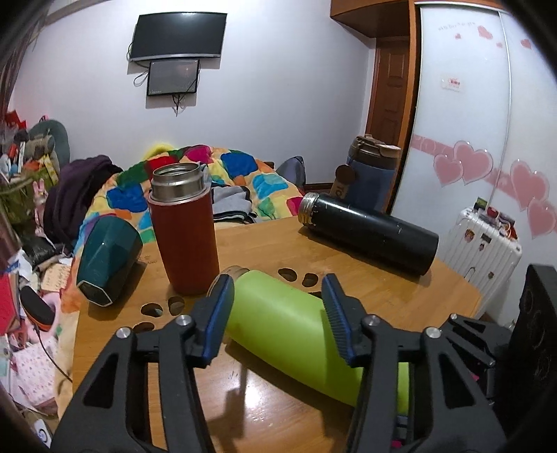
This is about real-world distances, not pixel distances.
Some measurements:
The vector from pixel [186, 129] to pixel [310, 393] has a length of 1.86 m.
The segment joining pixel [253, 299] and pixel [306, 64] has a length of 2.22 m.
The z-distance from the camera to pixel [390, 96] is 1.81 m.
